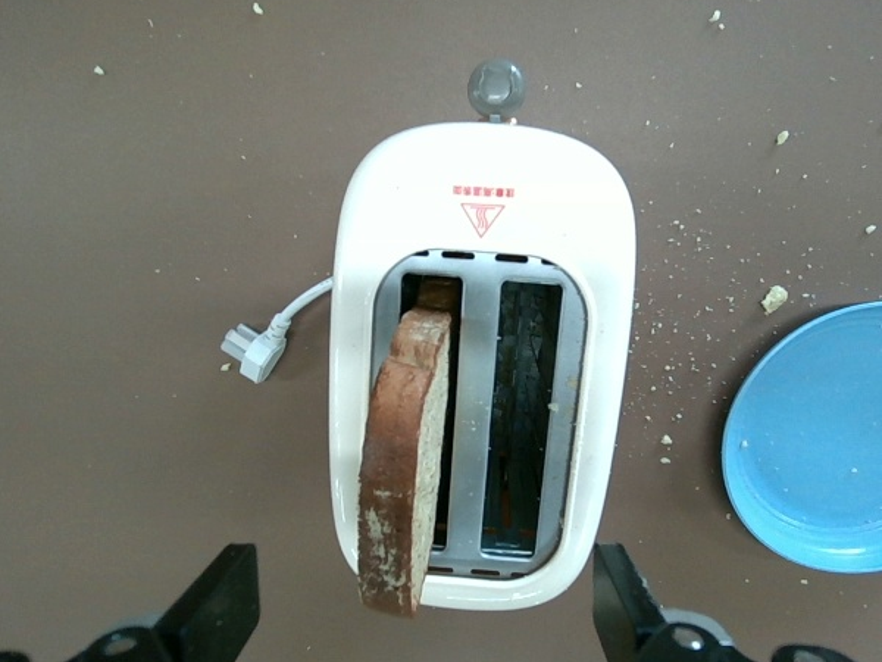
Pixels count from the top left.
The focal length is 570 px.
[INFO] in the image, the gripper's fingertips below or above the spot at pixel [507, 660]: above
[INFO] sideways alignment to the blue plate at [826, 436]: 271 millimeters right
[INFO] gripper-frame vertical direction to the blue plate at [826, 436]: down
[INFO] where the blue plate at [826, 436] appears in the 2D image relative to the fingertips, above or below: above
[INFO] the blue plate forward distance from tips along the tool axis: 241 millimeters
